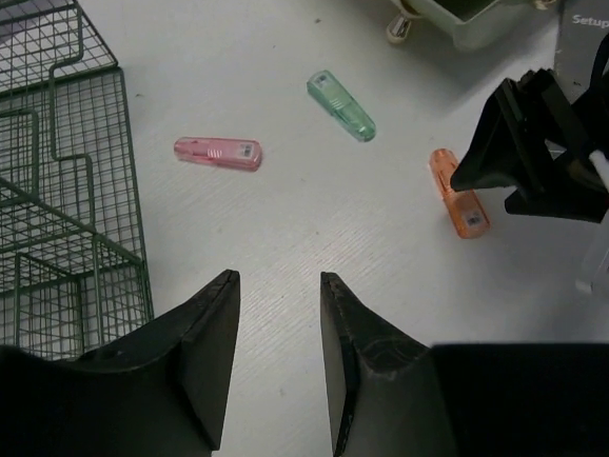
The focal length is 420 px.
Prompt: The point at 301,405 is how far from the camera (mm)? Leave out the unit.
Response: 329

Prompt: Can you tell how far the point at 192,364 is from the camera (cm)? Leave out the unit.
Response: 8.5

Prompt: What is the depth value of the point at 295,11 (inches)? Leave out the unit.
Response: 17.8

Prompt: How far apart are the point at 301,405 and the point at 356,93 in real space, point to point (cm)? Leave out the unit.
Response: 29.6

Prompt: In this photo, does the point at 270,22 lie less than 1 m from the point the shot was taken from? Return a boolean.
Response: True

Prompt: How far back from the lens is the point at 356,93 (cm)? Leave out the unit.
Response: 41.5

